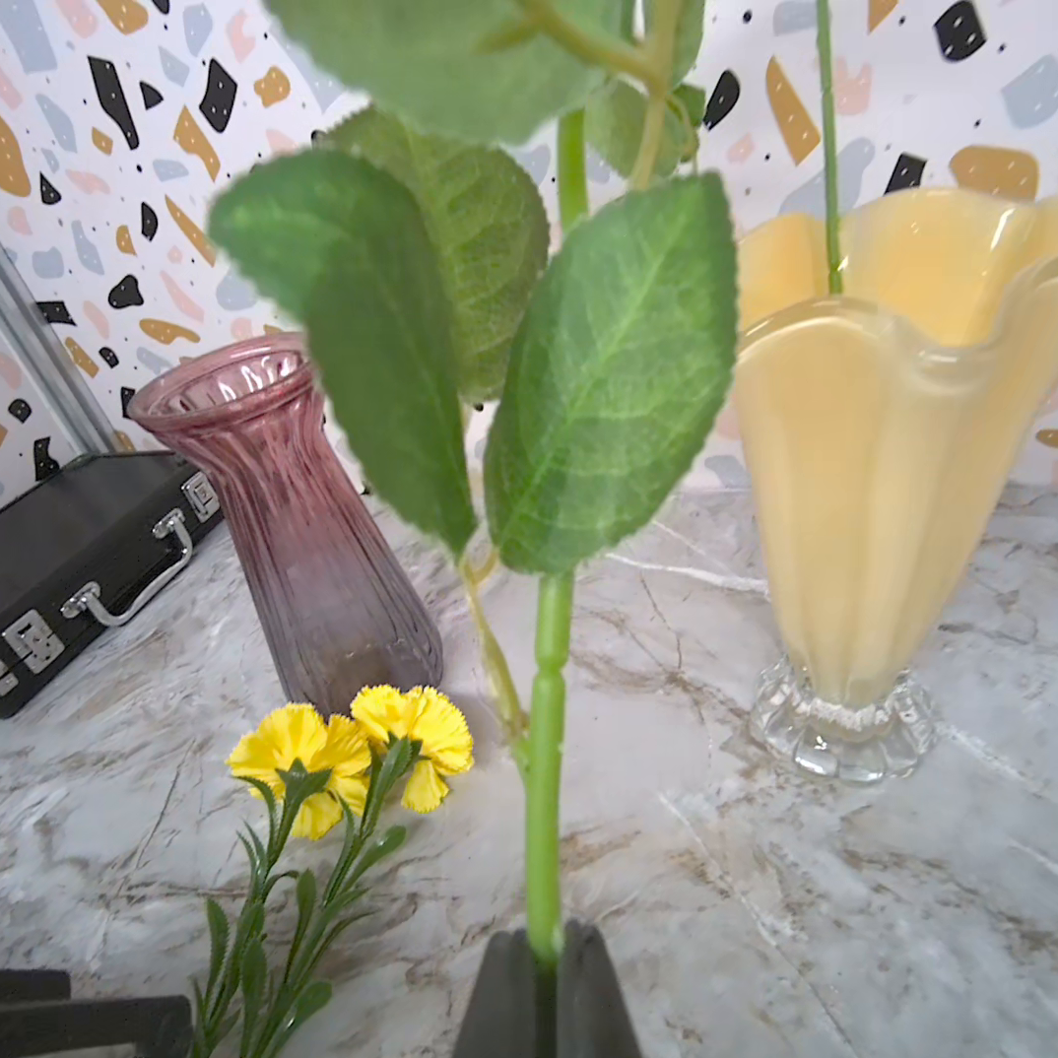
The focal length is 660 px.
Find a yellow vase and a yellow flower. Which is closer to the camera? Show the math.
Yellow vase: pixel (893, 383), depth: about 19.6 cm
Yellow flower: pixel (290, 736), depth: about 35.9 cm
Depths: 19.6 < 35.9
Closer to the camera: yellow vase
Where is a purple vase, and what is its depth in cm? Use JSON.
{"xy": [237, 408], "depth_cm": 29.7}
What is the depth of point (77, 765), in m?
0.459
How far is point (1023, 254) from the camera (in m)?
0.239
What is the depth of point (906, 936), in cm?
27.9
